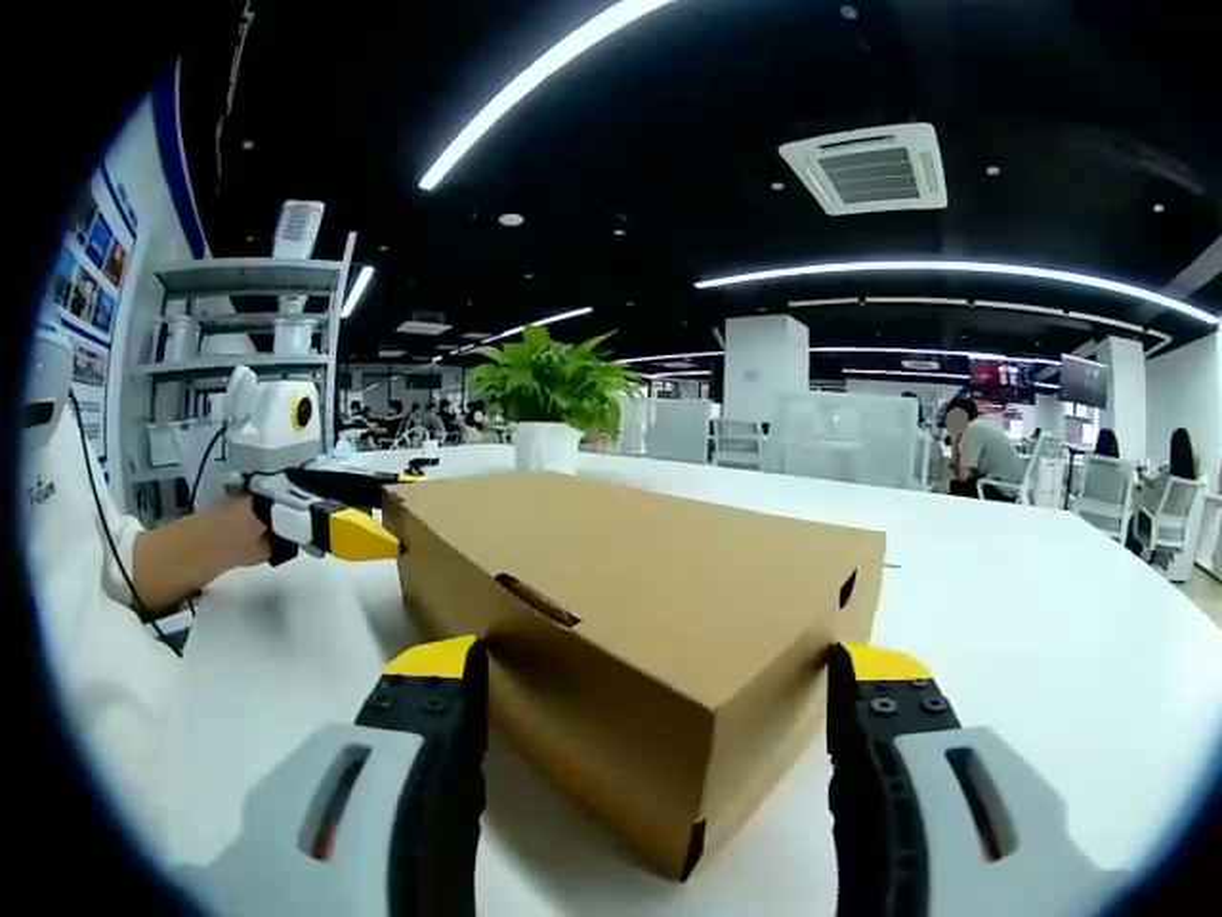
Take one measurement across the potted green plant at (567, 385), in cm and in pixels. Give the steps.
True size ≈ 24.9 cm
Edges: (509, 419), (612, 361)
Size in pixels = √((612 - 509)² + (419 - 361)²) = 118 px
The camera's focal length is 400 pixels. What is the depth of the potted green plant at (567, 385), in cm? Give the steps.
Depth = focal length × true size / size in pixels = 400 × 24.9 / 118 = 84.4 cm
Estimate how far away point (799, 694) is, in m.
0.09
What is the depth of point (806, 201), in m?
2.47
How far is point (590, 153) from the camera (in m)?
2.15
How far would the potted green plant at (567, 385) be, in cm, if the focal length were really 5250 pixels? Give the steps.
Depth = focal length × true size / size in pixels = 5250 × 24.9 / 118 = 1107.8 cm
